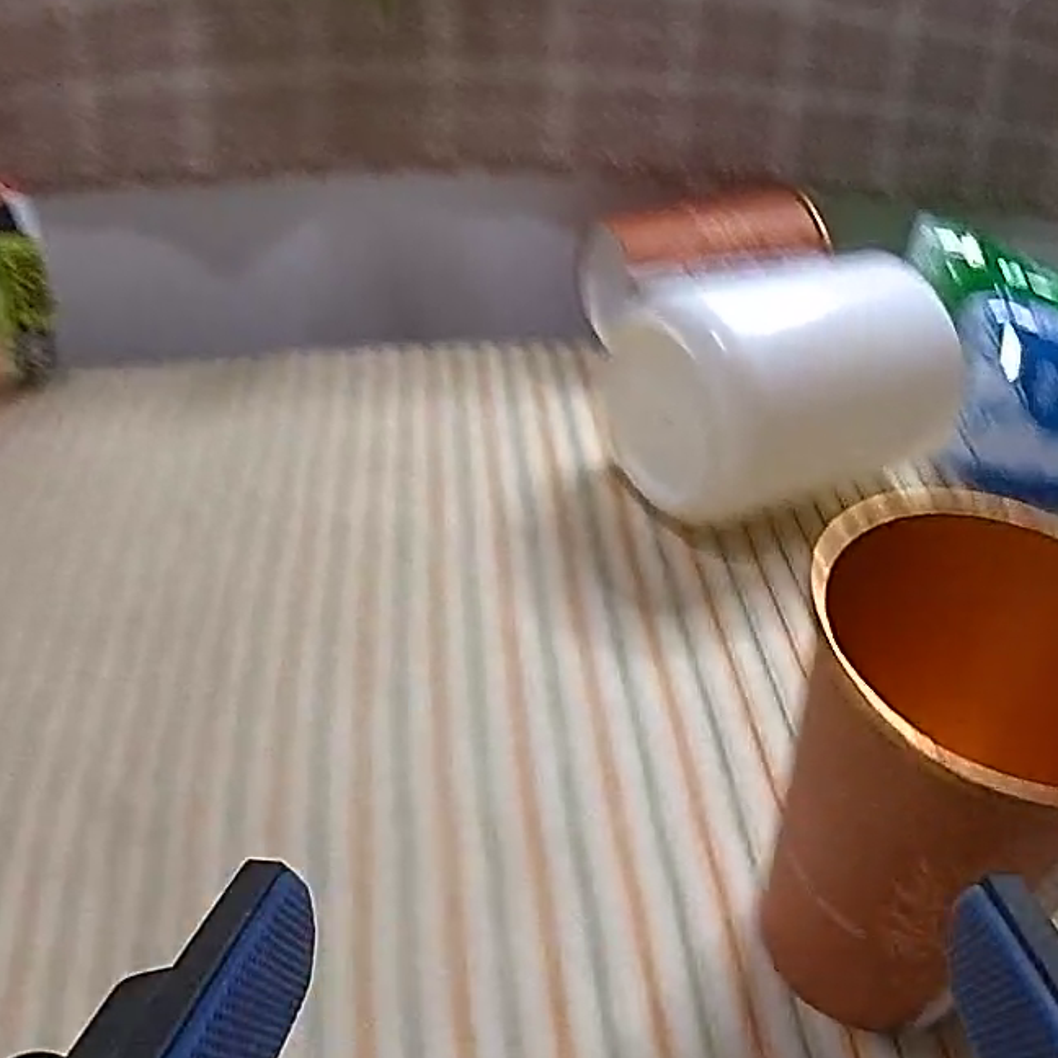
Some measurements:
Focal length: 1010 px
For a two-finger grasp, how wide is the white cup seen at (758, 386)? About 7.0 centimetres.
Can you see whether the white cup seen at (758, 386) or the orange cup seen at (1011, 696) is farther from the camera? The white cup.
